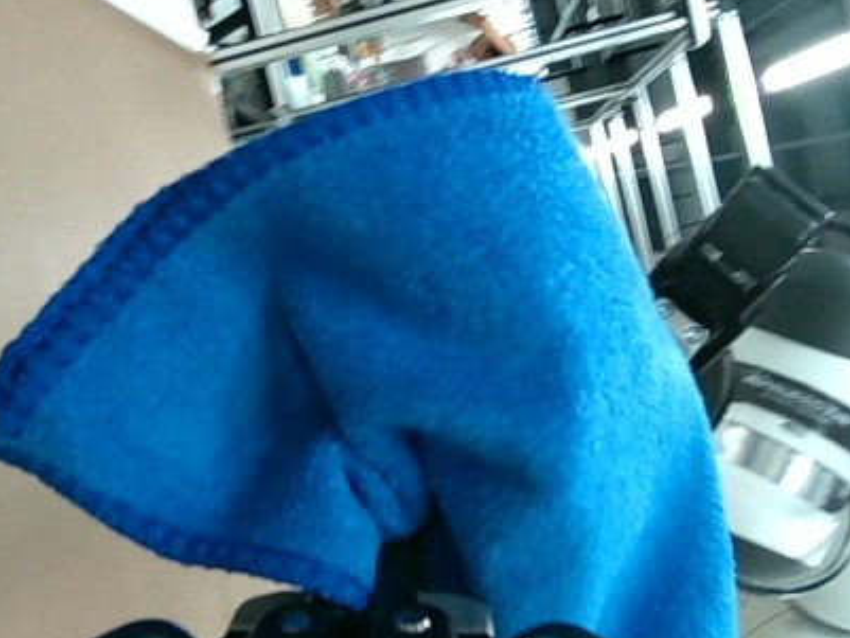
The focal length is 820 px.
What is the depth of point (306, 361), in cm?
12.5
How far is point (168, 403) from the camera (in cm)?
11.4
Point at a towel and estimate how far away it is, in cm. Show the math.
Position in the image: (382, 323)
Edge pixels: (261, 575), (349, 104)
Size in the image = √((349 − 261)² + (575 − 104)²) = 479 px
Real size ≈ 7.1 cm
Distance = focal length × real size ÷ size in the image = 820 × 7.1 ÷ 479 = 12.2 cm
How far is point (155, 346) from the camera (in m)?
0.112
